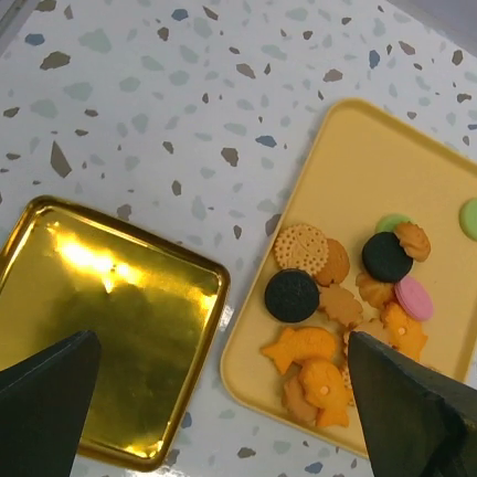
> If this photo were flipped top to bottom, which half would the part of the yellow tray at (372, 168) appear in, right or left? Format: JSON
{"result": "right"}
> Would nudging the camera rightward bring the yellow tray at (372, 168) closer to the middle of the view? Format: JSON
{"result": "yes"}
